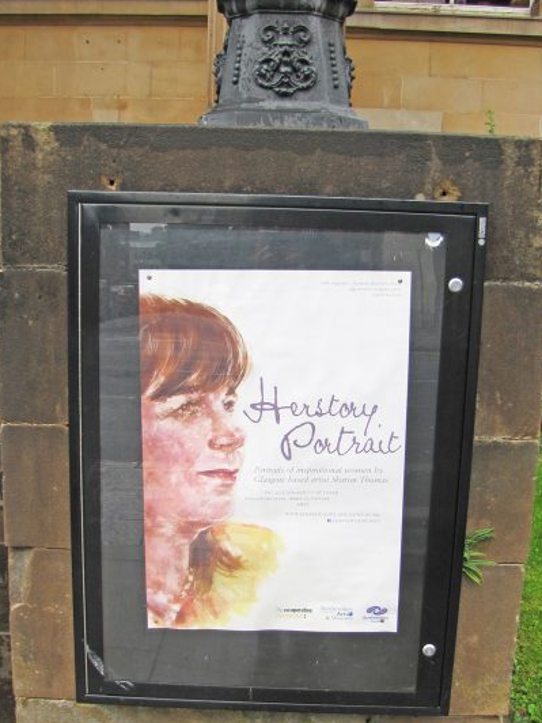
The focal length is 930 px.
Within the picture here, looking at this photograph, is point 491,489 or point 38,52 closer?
point 491,489

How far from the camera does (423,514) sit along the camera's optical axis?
2875 millimetres

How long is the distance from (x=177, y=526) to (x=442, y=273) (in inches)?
44.1

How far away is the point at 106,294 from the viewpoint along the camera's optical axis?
9.12 ft

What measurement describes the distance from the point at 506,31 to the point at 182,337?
8.58 meters

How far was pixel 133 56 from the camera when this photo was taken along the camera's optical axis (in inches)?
385

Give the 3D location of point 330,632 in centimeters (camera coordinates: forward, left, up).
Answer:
(293, -19, -87)

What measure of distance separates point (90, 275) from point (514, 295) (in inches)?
50.1

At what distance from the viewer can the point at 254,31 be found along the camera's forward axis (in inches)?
126

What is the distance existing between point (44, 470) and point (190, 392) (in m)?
0.55

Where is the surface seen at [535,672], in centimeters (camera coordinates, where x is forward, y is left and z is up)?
(369, -107, -126)

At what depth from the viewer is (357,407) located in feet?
9.23

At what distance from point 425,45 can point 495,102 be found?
0.97 metres

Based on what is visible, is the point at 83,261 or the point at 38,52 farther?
the point at 38,52

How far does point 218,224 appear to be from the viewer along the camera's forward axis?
8.96ft

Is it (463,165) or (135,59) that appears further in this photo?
(135,59)

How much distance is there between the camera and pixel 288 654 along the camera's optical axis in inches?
116

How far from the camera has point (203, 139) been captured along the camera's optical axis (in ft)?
9.05

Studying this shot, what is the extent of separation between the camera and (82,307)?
279 centimetres

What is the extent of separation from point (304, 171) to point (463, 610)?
4.86ft

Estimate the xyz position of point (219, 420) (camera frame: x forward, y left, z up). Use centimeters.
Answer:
(283, 16, -18)
